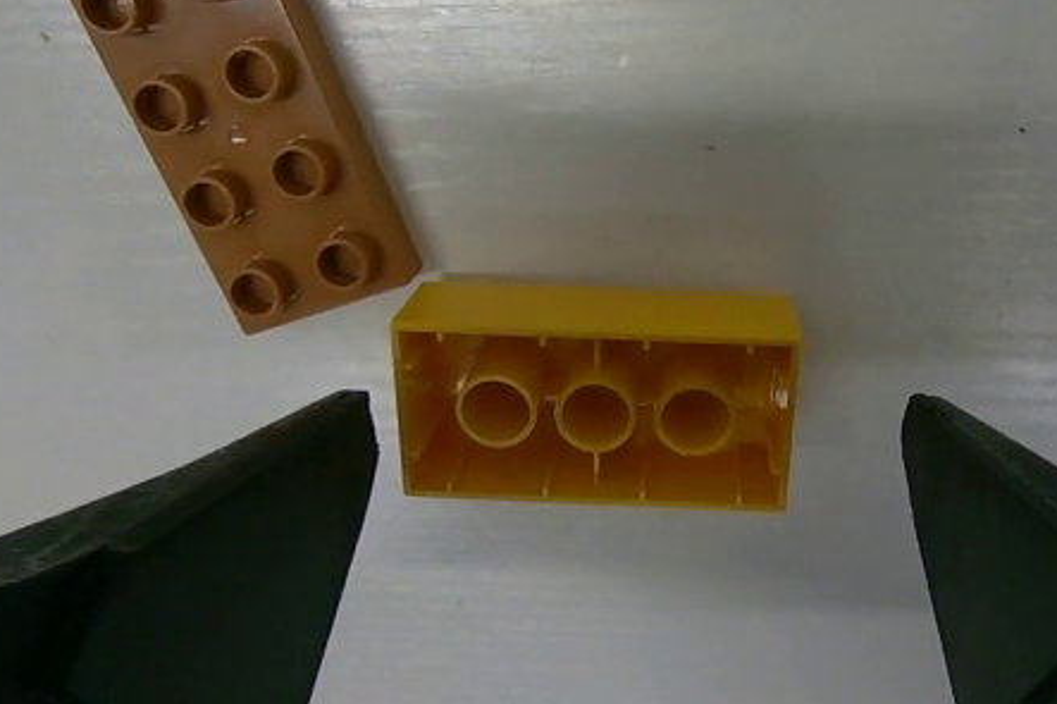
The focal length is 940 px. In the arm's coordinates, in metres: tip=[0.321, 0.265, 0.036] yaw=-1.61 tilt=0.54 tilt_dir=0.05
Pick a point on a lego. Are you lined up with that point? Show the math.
Lego: at (573, 394)
Going straight down, the gripper lands at: (636, 416)
Offset right in the image ~ -0.011 m
Offset up in the image ~ 0.002 m
Image right, in the arm's axes = (cos(yaw), sin(yaw)) = (cos(-1.61), sin(-1.61)) = (-0.039, -0.999)
Image up, in the arm's axes = (-sin(yaw), cos(yaw)) = (0.999, -0.039)
Move = offset right * image right + offset up * image up = -0.011 * (-0.039, -0.999) + 0.002 * (0.999, -0.039) = (0.002, 0.011) m
Target = tip + move = (0.321, 0.265) + (0.002, 0.011) = (0.323, 0.276) m
Distance to move = sqrt(0.002**2 + 0.011**2) = 0.011 m
Lined up (within 0.02 m)? 0.011 < 0.02, so yes
